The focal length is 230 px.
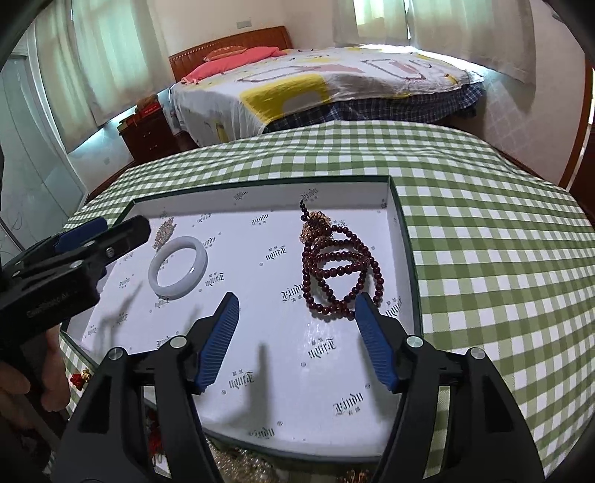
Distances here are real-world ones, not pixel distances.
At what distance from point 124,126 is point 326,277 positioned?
223.0 centimetres

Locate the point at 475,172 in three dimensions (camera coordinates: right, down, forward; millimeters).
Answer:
(236, -89, 227)

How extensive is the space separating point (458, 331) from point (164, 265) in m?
0.28

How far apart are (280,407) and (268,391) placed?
0.01m

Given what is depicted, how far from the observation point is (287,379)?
12.9cm

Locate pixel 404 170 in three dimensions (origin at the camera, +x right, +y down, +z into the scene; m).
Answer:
(0.124, -0.081, 0.239)

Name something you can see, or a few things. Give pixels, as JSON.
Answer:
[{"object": "bead string", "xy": [340, 275]}]

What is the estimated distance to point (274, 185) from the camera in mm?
218

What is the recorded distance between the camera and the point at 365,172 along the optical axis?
0.25m

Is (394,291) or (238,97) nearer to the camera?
(394,291)

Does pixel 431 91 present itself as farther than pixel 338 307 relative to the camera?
Yes

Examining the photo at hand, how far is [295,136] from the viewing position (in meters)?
0.38

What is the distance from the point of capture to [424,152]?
288 mm

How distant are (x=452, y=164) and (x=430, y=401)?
0.29 meters

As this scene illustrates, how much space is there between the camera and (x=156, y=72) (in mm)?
1439

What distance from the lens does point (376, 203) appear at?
0.689ft

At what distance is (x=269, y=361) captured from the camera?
0.14m

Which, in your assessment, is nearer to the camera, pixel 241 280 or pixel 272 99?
pixel 241 280
